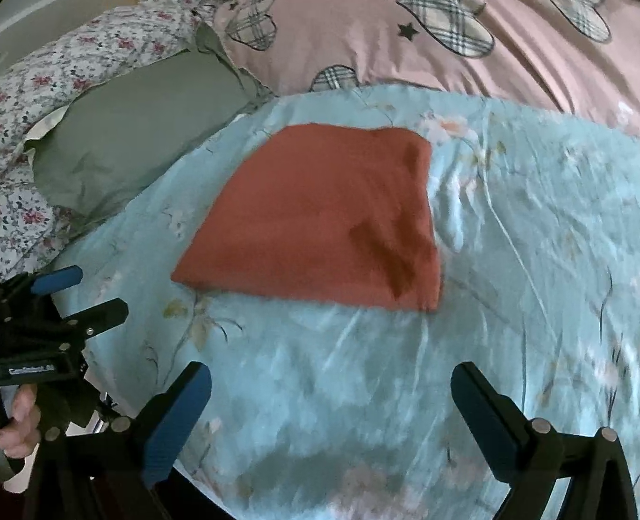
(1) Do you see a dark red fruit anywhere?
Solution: no
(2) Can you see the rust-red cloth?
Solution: yes
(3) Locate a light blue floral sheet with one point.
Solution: (x=544, y=254)
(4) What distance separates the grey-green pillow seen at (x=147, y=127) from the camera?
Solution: 0.502 metres
